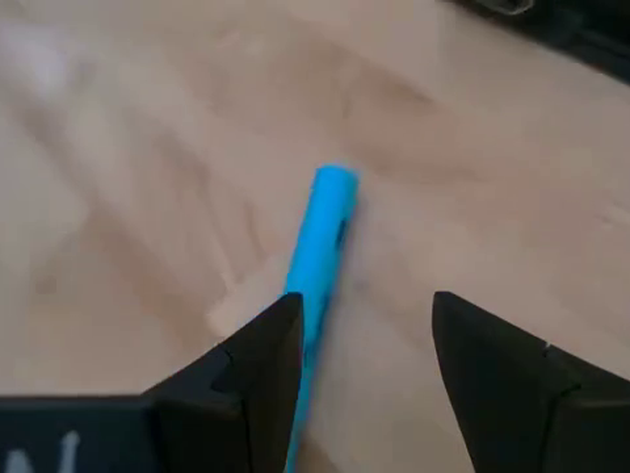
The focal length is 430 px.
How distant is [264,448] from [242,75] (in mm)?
193

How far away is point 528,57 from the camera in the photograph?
196 mm

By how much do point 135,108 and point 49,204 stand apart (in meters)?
0.063

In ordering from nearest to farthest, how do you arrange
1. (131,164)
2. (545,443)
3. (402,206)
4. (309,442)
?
1. (545,443)
2. (309,442)
3. (402,206)
4. (131,164)

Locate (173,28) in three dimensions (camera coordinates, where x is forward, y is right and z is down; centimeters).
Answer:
(24.5, -8.0, -11.8)

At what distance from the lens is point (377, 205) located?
17.5cm

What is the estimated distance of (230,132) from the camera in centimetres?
20.5

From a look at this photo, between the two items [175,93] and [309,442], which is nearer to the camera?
[309,442]

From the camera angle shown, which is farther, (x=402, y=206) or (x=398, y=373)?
(x=402, y=206)

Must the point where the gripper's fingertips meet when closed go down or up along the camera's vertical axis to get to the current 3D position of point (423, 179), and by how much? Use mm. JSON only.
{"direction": "up", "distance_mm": 44}

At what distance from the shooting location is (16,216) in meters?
0.203

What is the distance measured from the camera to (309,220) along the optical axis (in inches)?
6.22

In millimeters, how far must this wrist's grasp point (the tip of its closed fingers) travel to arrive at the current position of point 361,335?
47

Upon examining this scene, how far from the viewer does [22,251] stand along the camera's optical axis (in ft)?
0.633

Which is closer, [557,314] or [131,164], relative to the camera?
[557,314]

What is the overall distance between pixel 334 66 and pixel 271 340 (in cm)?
17.2

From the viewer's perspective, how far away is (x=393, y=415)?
0.459 feet

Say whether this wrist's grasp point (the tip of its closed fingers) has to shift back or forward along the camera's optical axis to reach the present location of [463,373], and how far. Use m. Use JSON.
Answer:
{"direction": "back", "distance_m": 0.024}

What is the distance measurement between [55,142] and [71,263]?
0.239 feet

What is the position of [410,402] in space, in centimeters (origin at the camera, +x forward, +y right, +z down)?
(14.1, 3.2, 5.6)

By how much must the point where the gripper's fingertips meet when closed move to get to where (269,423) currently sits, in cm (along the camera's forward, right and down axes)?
(-3.6, -2.3, 1.2)

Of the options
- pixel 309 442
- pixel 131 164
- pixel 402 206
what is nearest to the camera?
pixel 309 442

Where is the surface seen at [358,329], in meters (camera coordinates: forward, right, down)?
(0.154, 0.016, 0.034)

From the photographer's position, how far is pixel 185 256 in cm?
17.9

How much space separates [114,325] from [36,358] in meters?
0.033

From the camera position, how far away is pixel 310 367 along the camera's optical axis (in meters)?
0.147

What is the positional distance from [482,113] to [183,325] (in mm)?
155
